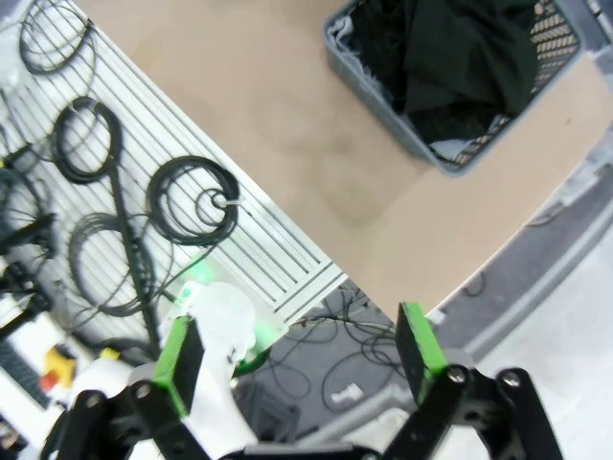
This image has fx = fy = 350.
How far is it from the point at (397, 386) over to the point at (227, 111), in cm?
158.5

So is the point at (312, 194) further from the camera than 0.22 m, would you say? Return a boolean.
true

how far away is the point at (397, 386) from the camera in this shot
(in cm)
162.0

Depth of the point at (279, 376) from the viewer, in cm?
160.2

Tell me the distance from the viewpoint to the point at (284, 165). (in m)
0.474

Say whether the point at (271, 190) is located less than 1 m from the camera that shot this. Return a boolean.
true

